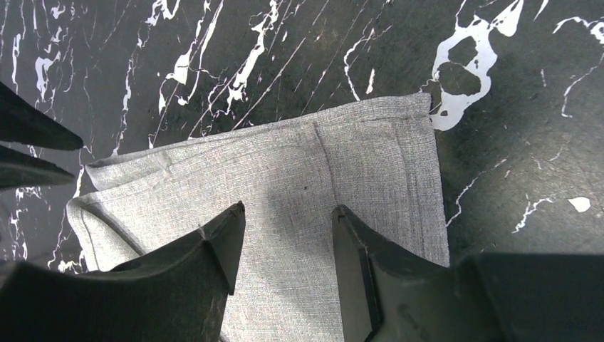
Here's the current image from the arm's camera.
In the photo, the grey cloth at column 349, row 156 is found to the right of the gripper.
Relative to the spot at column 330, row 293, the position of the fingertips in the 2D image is higher.
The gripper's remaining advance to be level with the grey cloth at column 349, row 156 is 2.0 cm.
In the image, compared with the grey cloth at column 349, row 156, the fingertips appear lower.
